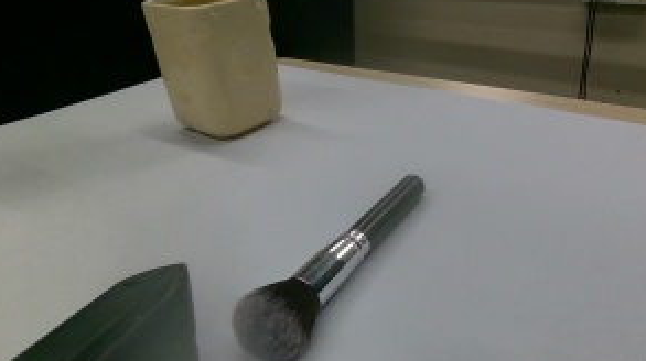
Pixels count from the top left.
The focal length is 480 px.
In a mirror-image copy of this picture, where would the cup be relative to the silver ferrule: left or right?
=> Right.
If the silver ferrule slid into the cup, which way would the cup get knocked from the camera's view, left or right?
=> Left.
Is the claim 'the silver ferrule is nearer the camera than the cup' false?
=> No.
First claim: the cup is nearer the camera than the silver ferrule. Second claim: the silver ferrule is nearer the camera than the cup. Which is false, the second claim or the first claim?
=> The first claim.
